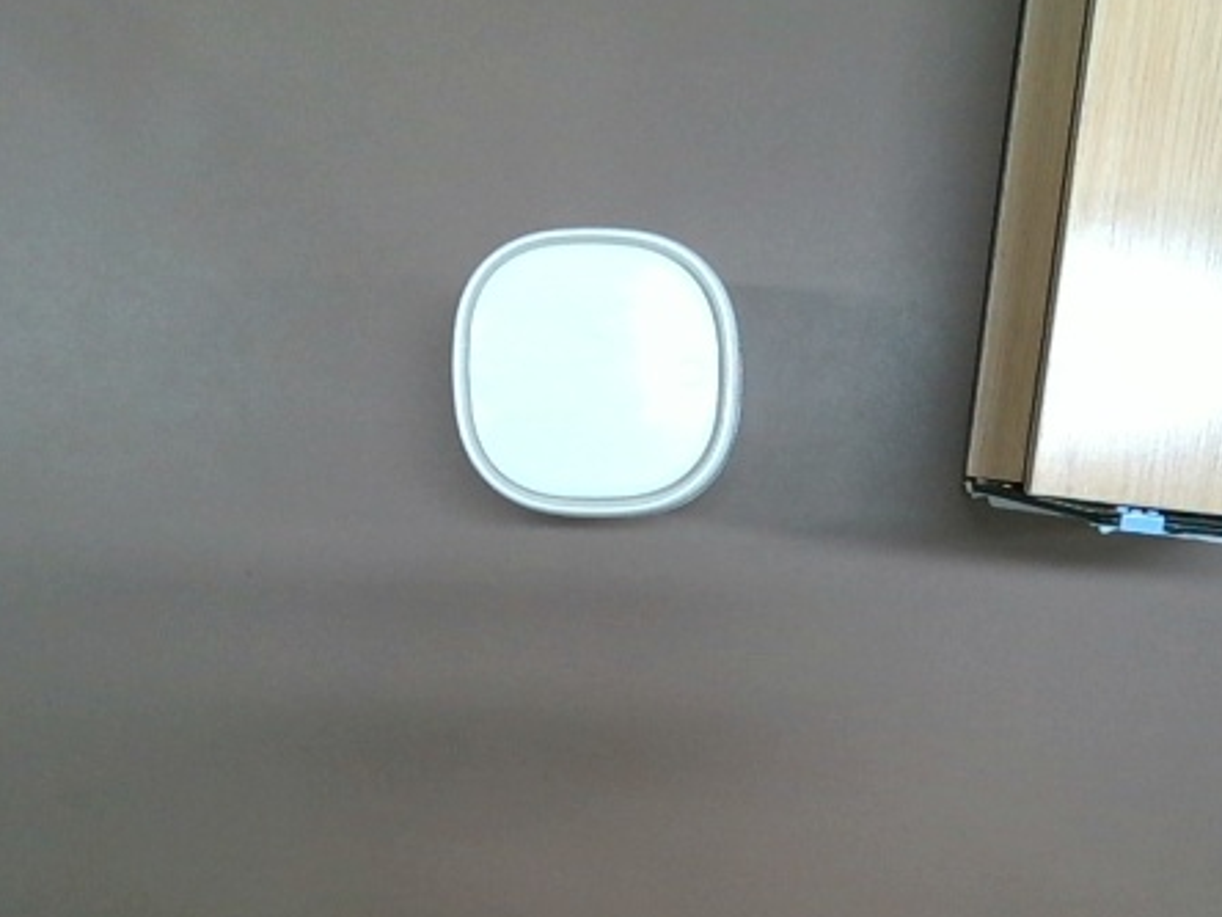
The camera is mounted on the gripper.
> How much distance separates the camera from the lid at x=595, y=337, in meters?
Around 0.483 m.
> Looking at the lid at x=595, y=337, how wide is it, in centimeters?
Around 13.2 cm.
